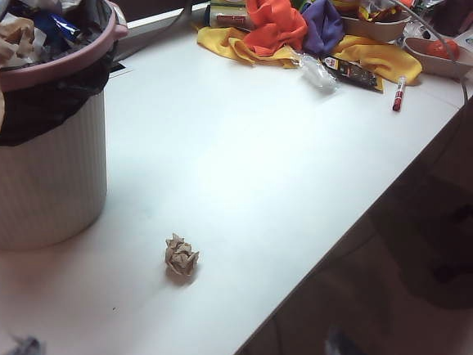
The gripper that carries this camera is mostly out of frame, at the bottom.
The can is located 337 mm from the end effector's fingertips.
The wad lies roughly 377 mm from the fingertips.
